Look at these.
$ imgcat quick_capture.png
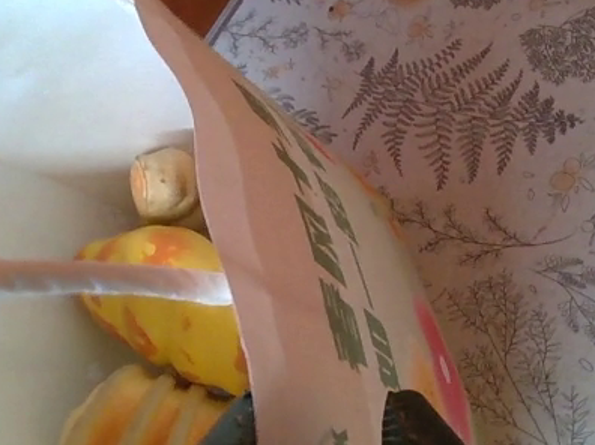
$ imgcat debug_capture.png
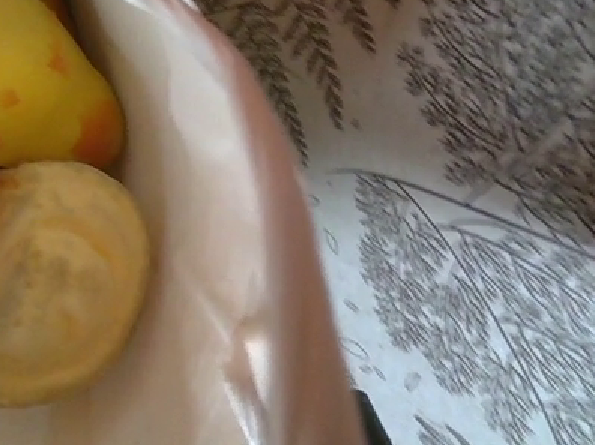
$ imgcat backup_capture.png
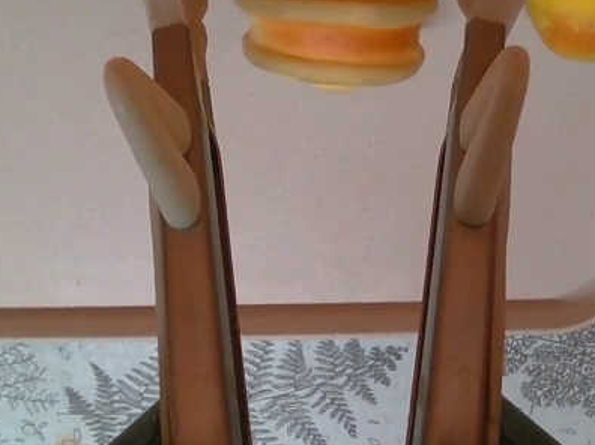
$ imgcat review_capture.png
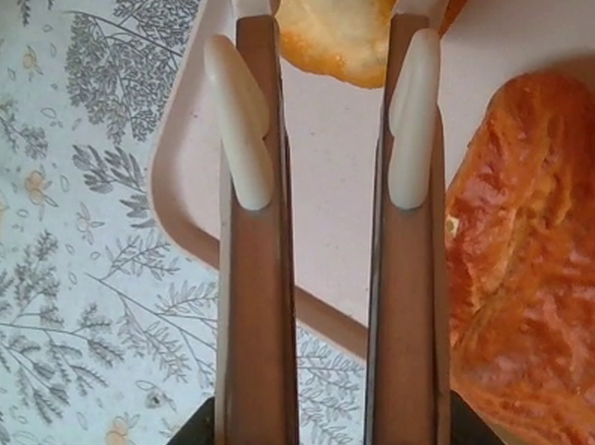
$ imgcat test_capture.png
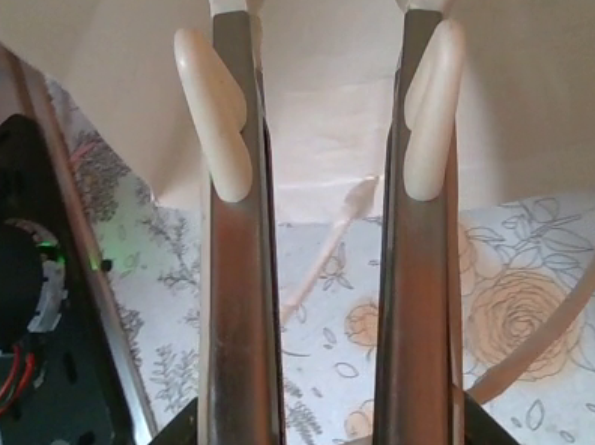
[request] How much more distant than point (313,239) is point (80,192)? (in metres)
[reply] 0.07 meters
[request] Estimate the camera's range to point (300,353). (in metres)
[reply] 0.24 meters
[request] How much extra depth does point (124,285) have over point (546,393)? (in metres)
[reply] 0.10 meters
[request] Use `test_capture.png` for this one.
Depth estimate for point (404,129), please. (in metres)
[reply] 0.08 meters
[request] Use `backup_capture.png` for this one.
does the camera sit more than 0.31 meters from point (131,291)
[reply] no
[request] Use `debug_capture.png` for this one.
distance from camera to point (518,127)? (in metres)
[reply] 0.10 meters
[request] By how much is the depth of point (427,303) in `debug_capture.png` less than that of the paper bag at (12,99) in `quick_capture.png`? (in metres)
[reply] 0.08 meters
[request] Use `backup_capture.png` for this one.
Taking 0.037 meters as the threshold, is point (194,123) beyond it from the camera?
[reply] yes
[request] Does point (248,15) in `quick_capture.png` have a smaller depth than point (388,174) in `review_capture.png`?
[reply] no
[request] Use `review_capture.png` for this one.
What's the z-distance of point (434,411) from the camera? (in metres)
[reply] 0.08 meters
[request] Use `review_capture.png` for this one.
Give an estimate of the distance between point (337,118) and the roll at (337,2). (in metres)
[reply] 0.08 meters
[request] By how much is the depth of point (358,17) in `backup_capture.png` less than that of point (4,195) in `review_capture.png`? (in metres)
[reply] 0.17 meters
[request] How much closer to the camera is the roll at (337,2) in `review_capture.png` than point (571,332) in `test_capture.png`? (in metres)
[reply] 0.04 meters
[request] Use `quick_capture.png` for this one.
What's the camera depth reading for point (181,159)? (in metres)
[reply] 0.25 meters
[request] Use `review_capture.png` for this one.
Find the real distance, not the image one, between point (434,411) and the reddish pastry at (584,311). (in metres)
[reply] 0.10 meters
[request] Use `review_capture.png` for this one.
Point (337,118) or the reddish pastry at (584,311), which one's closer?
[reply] the reddish pastry at (584,311)
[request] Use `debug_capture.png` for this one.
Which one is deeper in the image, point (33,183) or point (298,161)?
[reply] point (298,161)
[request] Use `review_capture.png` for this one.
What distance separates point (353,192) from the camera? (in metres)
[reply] 0.23 meters
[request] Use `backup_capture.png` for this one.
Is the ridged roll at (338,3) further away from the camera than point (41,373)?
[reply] no
